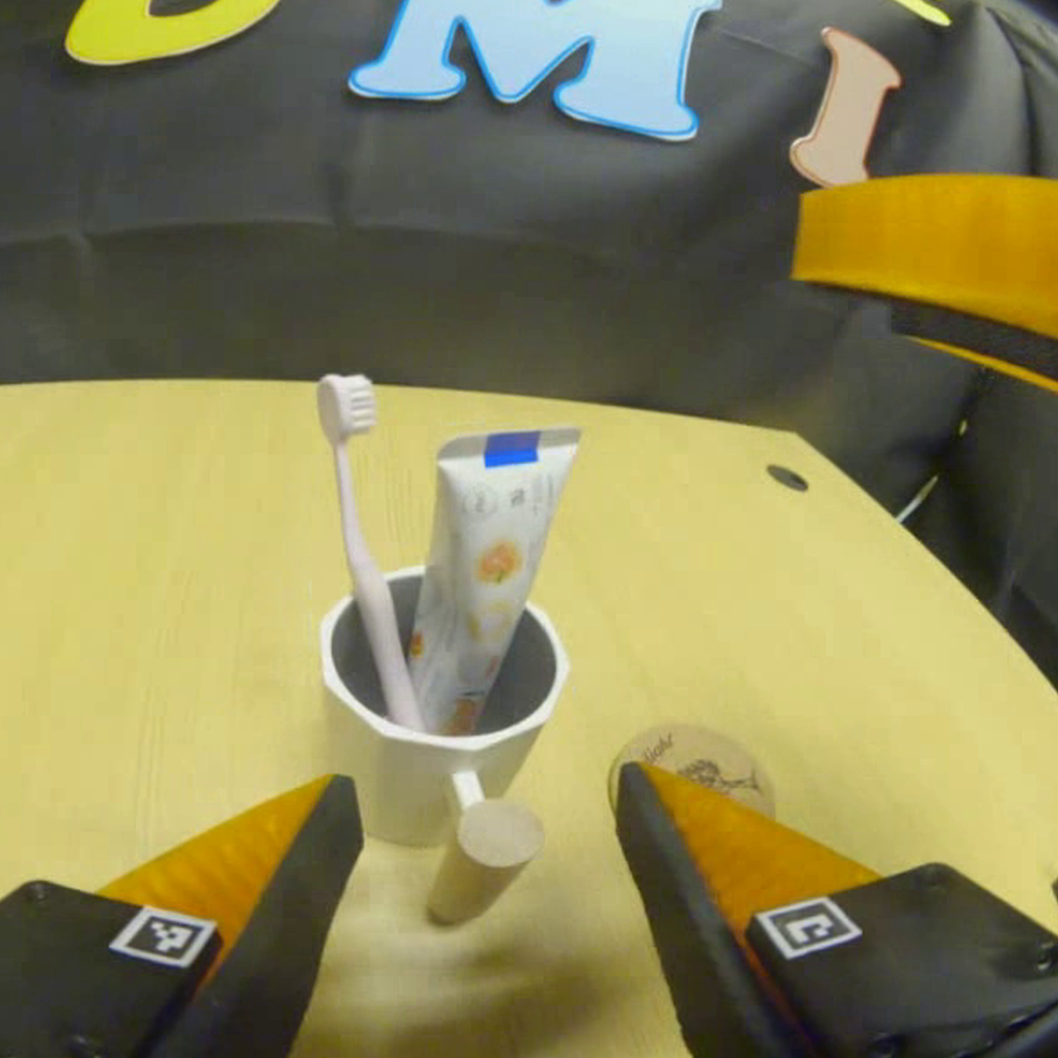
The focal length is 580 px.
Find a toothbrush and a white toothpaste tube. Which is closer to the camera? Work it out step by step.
Toothbrush: pixel (345, 388), depth ≈ 18.4 cm
White toothpaste tube: pixel (497, 470), depth ≈ 16.2 cm
Depths: 16.2 < 18.4
Closer: white toothpaste tube
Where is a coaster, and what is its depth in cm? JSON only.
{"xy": [691, 750], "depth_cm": 28.9}
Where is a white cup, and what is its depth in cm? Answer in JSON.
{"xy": [408, 765], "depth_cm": 16.5}
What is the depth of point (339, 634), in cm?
19.1
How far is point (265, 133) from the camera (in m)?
0.391
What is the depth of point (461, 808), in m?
0.156
